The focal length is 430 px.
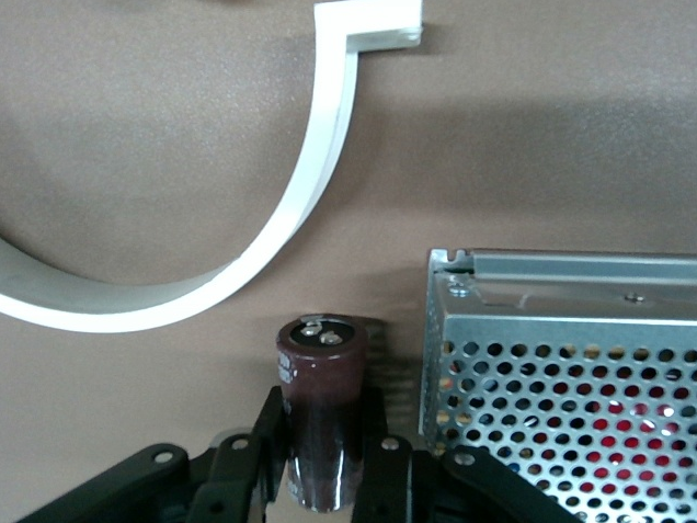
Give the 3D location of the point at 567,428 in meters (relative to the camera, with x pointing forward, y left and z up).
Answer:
(0.117, -0.061, -0.046)

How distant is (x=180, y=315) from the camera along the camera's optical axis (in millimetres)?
130

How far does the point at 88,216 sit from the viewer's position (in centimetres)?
14.8

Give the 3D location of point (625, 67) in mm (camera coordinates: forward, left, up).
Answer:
(119, -78, 55)

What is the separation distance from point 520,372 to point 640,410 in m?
0.035

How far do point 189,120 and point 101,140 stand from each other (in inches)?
1.24

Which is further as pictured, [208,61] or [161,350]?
[161,350]

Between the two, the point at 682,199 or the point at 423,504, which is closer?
the point at 423,504

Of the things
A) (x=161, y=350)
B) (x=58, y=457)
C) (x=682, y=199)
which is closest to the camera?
(x=682, y=199)

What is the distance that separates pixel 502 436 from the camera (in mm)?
121

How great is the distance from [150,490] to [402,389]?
0.291 feet

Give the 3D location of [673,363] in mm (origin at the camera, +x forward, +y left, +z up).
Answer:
(106, -83, -26)

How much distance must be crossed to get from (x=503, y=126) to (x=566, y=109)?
18 millimetres

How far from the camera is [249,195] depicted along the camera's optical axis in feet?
0.460

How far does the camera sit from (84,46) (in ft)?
0.429

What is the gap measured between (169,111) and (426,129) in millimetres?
81

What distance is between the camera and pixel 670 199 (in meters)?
0.129

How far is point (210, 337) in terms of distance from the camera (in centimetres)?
15.8

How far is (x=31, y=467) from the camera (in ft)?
0.609

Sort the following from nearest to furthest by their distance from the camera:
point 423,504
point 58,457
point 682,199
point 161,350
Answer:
point 423,504, point 682,199, point 161,350, point 58,457

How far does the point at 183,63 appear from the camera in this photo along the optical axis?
130 mm

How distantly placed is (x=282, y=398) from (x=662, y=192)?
5.50 inches
